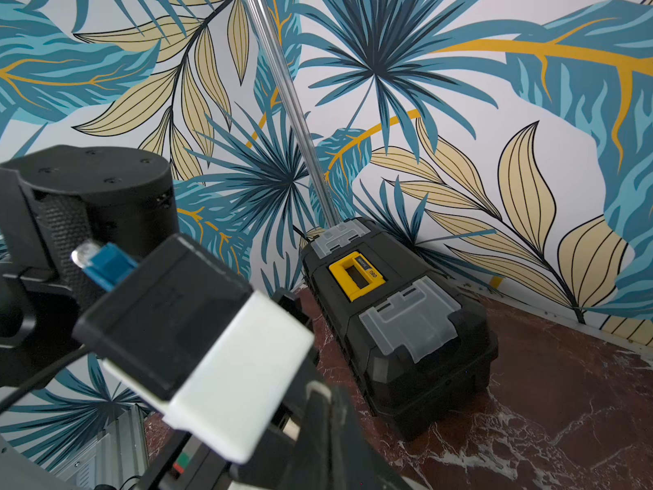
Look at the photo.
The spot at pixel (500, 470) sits 0.387m from the camera.
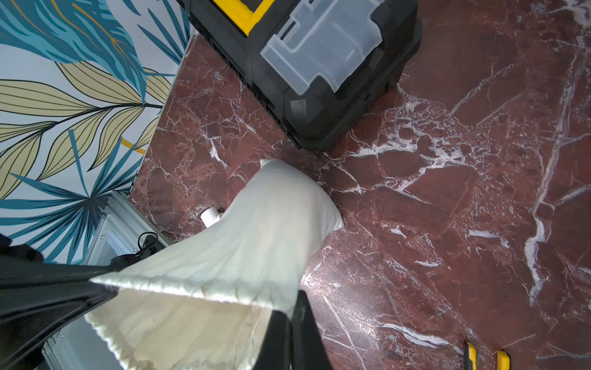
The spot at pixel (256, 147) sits 0.469m from the camera.
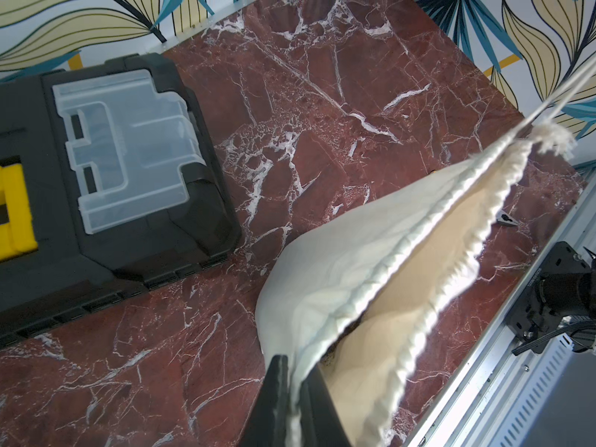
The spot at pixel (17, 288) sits 0.184m from the camera.
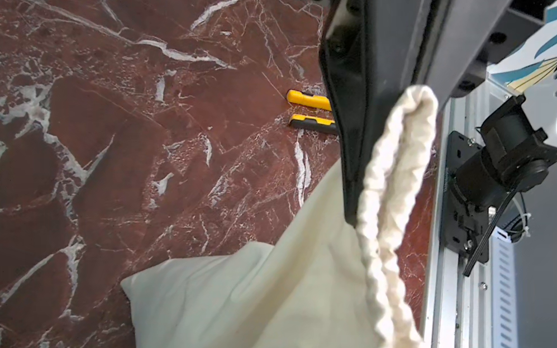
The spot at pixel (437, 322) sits 0.402m from the camera.
